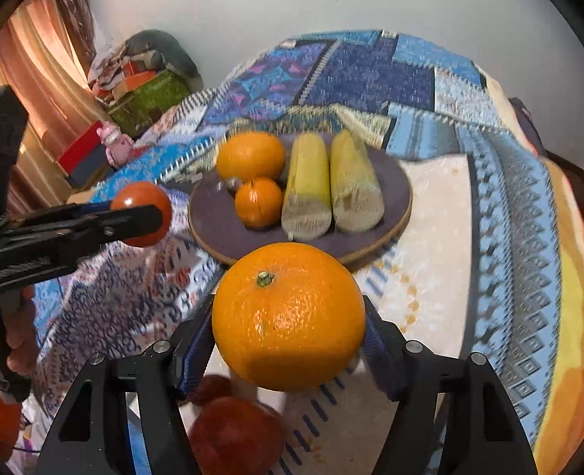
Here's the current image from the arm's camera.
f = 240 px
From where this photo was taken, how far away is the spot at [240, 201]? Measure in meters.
0.174 meters

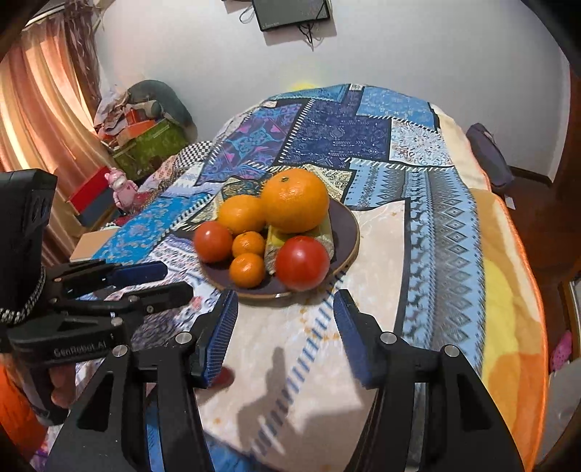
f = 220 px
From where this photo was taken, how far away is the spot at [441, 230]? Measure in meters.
0.190 meters

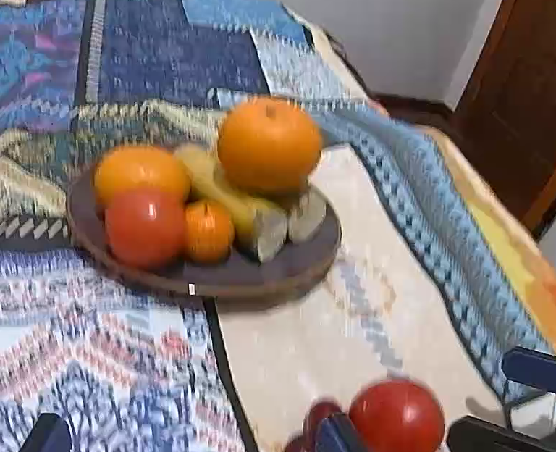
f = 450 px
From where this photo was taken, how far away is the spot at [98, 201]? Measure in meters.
0.272 meters

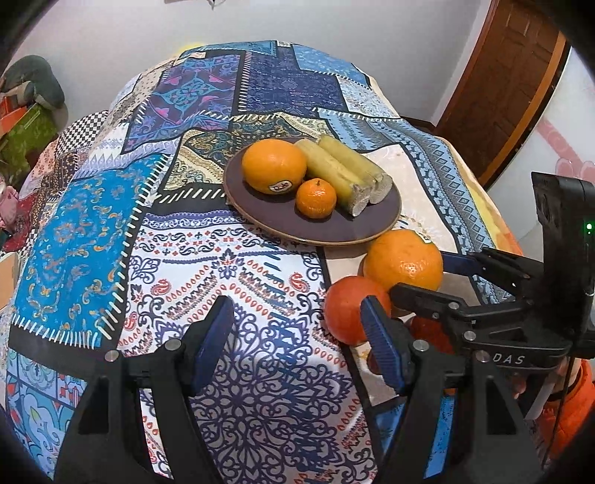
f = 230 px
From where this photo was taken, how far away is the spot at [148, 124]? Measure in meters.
0.299 meters

